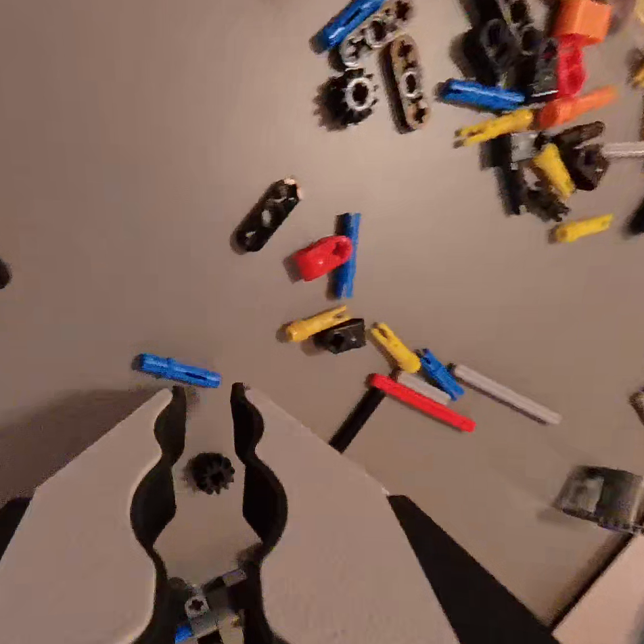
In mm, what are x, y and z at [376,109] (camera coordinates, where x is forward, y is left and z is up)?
(177, -12, 56)

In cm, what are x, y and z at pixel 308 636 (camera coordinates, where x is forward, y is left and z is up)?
(6.4, 0.2, -4.0)

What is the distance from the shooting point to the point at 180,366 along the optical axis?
0.156 m

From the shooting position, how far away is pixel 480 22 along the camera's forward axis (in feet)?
0.614

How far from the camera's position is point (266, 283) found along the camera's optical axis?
16.9cm

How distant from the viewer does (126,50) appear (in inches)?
5.67

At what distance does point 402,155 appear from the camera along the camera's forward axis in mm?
183

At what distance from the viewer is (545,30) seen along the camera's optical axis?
0.647 feet

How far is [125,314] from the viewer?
15.0 centimetres

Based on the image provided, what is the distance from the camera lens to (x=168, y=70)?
149mm

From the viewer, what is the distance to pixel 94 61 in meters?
0.141
